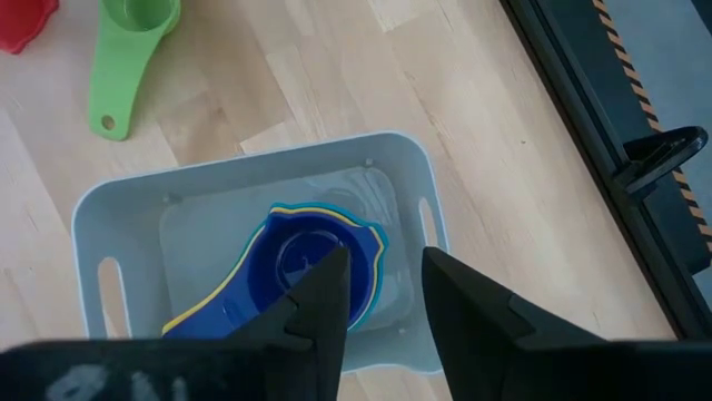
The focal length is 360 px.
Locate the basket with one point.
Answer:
(100, 223)

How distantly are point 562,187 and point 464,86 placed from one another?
11.3 cm

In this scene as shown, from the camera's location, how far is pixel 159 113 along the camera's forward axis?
0.271m

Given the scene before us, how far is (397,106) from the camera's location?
11.17 inches

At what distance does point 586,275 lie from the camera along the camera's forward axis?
288mm

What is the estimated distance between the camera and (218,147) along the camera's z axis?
273 millimetres

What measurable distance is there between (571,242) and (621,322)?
0.076 m

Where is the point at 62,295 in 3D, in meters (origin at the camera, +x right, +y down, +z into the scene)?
(-0.214, 0.069, 0.260)

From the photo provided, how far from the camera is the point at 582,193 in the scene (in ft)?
0.953

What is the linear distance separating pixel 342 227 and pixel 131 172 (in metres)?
0.171

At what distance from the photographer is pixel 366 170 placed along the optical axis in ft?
0.905

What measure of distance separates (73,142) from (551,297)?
38.4 cm

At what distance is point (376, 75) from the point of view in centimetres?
28.4

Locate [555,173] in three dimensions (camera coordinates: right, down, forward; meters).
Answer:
(0.160, -0.022, 0.290)

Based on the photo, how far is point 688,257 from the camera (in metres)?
0.279

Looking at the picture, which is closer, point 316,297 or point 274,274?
point 316,297

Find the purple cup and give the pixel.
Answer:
[306, 267]

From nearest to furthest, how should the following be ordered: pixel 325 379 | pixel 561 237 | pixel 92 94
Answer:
pixel 325 379 < pixel 92 94 < pixel 561 237

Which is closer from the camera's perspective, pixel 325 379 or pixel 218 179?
pixel 325 379
